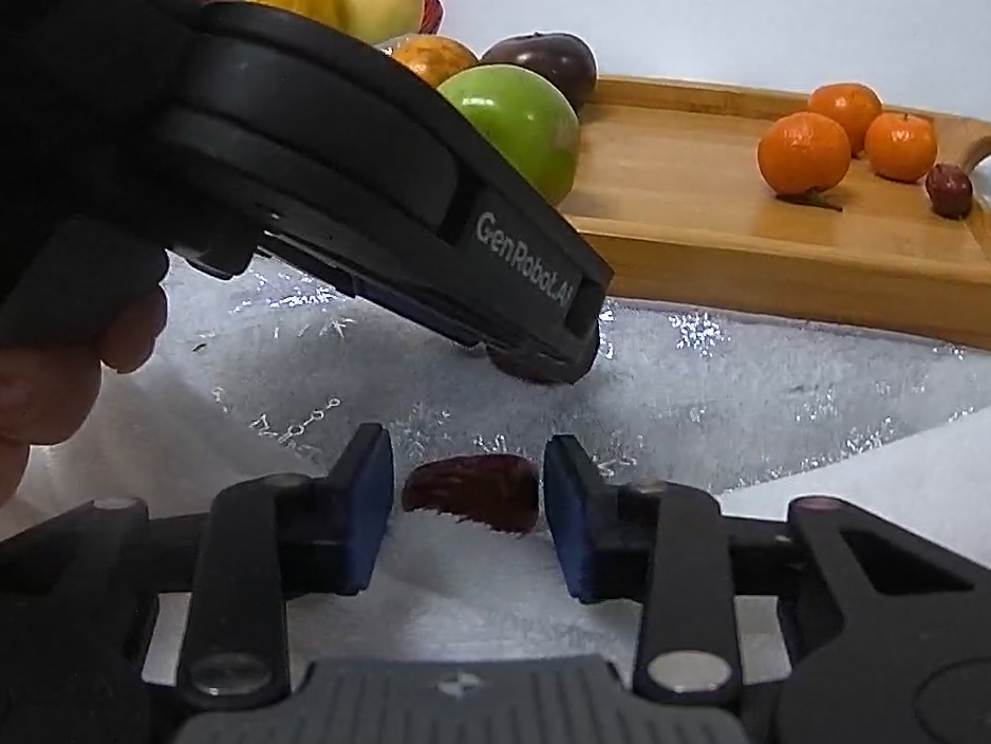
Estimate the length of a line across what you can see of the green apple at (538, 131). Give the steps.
True size ≈ 5.0 cm
Edge pixels: (474, 66), (576, 169)
Apparent size = √((576 − 474)² + (169 − 66)²) = 145 px
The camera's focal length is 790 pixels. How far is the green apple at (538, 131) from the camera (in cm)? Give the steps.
Distance = focal length × true size / apparent size = 790 × 5.0 / 145 = 27.2 cm
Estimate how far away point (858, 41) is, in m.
0.719
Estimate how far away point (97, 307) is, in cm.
12.0
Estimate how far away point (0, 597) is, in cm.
6.1
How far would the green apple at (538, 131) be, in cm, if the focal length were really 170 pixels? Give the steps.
Distance = focal length × true size / apparent size = 170 × 5.0 / 145 = 5.9 cm
